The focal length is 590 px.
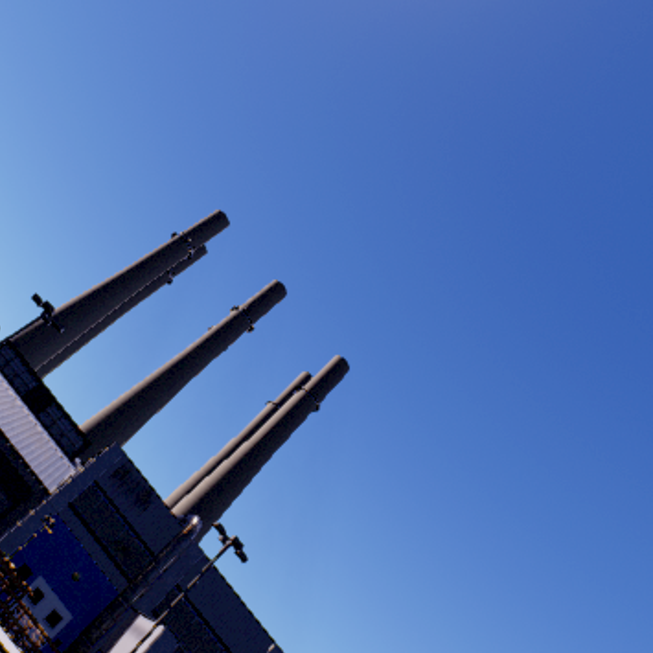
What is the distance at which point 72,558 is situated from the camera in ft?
116

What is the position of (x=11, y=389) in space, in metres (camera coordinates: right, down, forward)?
(-24.22, 4.59, 43.91)

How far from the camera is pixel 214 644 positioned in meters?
38.1

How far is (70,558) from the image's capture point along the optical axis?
35218 mm

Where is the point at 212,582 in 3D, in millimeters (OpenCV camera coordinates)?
(-7439, 15684, 38846)

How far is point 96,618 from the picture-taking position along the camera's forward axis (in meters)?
34.3

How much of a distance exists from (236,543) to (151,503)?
31.4 ft

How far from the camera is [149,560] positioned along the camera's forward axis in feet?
123

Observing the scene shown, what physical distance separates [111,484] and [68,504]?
264 cm

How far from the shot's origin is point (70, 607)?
3464 cm

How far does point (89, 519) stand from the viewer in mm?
36289

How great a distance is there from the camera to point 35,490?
41516 millimetres

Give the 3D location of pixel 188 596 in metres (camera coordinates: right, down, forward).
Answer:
(-8.73, 16.23, 37.94)

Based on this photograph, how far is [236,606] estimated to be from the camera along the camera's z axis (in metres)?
39.2

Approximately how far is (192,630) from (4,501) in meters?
15.6

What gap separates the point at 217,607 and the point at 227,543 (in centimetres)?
912
